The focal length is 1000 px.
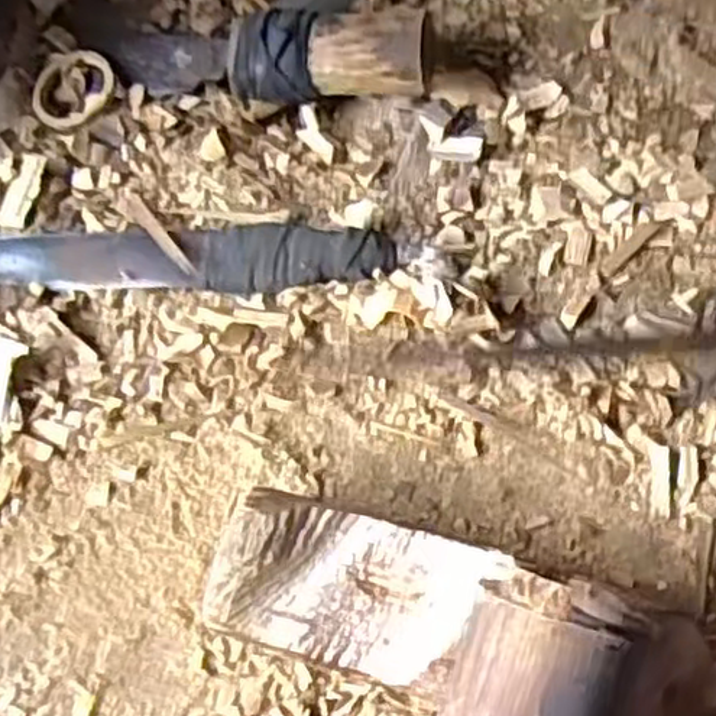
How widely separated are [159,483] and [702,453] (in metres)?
0.282

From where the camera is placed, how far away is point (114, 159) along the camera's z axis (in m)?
0.588

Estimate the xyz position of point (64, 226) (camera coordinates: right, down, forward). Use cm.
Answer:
(-16.3, -7.2, 57.7)

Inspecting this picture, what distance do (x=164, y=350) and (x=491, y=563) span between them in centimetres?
21.1

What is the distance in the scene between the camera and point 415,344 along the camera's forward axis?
538 millimetres

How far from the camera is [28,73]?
60.6cm

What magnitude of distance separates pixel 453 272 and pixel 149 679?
261 millimetres

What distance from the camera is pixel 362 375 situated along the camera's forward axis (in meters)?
0.537

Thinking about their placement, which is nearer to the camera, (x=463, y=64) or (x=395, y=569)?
(x=395, y=569)

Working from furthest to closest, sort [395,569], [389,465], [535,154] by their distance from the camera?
[535,154] > [389,465] > [395,569]

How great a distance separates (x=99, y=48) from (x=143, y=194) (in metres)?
0.101

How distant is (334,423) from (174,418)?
85 millimetres

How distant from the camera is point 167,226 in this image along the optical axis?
0.572 meters

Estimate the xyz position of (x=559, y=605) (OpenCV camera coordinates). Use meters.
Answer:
(0.075, 0.093, 0.365)

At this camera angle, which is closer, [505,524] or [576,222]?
[505,524]

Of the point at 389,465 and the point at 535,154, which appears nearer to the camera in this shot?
the point at 389,465

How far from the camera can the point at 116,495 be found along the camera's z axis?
52.5 centimetres

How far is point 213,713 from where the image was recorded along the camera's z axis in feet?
1.576

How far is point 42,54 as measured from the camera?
0.609 meters

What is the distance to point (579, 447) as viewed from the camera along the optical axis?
0.511 m

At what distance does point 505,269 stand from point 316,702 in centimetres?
25.0

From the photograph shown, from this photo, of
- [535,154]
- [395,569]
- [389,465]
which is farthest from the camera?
[535,154]

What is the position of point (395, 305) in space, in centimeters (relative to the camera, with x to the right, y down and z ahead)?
(2.1, -2.8, 54.1)
